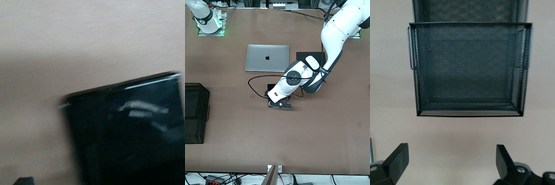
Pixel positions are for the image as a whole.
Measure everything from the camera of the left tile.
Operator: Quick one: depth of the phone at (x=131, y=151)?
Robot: I'd estimate 17.8 cm.
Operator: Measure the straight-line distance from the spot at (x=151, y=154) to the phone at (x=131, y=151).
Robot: My estimate is 1.3 cm.
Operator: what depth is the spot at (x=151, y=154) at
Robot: I'd estimate 17.9 cm.
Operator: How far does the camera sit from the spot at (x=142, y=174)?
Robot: 18.1 cm or so.
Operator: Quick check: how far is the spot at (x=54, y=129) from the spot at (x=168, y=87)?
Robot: About 7.1 cm.
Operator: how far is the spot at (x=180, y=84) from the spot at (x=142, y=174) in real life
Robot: ~6.0 cm
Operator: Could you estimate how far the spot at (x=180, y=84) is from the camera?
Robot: I'd say 17.7 cm.
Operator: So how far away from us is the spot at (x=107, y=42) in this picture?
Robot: Roughly 16.8 cm from the viewpoint.
